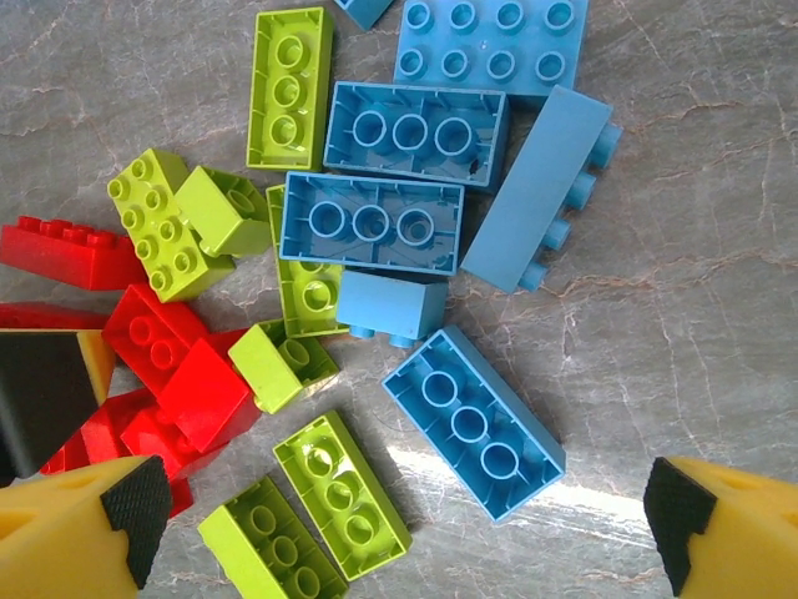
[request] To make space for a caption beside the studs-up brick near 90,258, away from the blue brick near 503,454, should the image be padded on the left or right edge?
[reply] Left
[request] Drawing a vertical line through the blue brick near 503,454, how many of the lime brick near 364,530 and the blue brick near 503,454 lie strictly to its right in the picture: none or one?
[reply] None
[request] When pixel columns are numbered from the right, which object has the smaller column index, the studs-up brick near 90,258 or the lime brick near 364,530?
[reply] The lime brick
